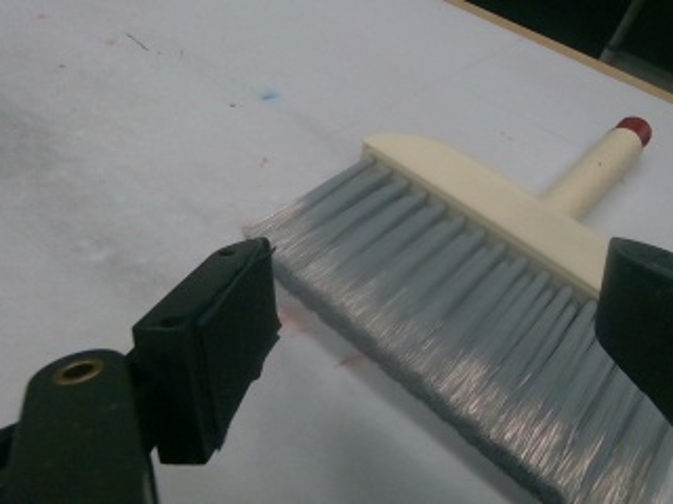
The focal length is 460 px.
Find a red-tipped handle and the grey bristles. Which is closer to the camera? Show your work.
Red-tipped handle: pixel (600, 160), depth ≈ 25.1 cm
Grey bristles: pixel (461, 324), depth ≈ 15.2 cm
Compare the depths: 15.2 < 25.1
Closer: grey bristles
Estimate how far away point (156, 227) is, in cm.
16.7
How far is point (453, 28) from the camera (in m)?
0.390
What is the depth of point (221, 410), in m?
0.072
